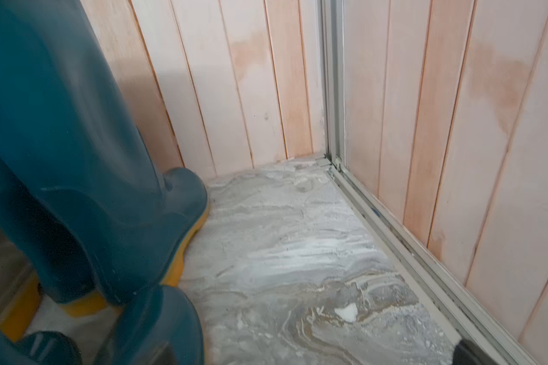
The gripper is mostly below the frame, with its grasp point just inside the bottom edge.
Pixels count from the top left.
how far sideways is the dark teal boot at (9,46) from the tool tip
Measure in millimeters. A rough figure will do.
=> I'd say 180 millimetres to the left.
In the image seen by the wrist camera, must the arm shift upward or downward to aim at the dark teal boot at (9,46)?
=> Up, in the camera frame.
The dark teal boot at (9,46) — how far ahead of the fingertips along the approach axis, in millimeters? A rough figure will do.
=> Estimated 122 millimetres.
